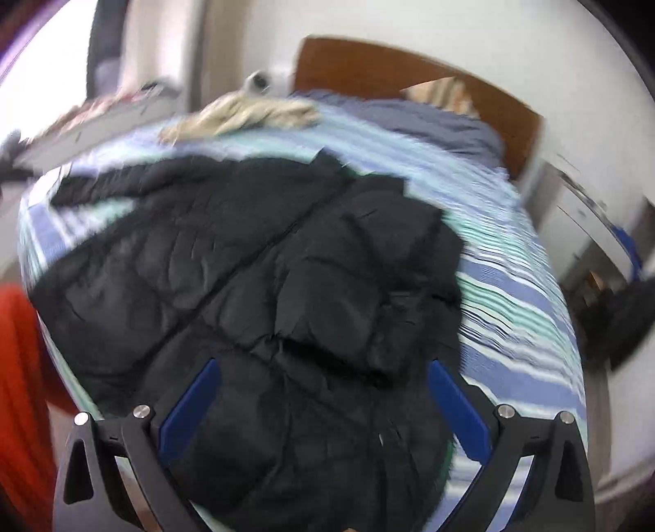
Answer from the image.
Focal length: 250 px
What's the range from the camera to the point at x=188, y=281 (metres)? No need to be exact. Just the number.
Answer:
0.22
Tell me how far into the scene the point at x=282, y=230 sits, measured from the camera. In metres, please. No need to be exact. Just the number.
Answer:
0.32
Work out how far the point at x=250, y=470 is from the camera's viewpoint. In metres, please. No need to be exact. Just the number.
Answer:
0.12
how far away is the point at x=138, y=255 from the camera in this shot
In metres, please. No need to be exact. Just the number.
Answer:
0.23
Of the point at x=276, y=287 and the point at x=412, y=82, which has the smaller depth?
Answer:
point at x=276, y=287
